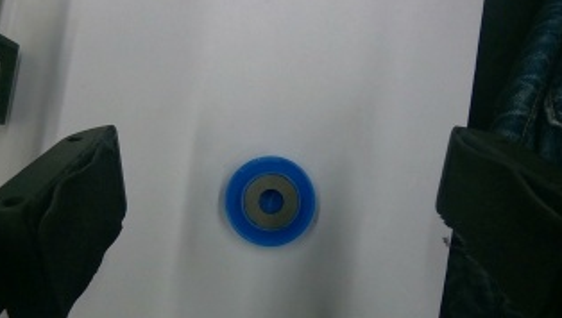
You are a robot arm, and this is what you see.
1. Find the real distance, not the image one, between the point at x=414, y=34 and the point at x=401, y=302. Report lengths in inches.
roughly 3.7 in
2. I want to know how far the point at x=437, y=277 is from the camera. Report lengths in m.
That's 0.139 m.
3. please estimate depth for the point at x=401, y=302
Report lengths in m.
The camera is 0.137 m from the point at x=401, y=302.
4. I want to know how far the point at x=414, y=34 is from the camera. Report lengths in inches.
Around 5.6 in.
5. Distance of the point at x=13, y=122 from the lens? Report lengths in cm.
12.3 cm or so.
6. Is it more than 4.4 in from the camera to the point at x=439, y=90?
yes
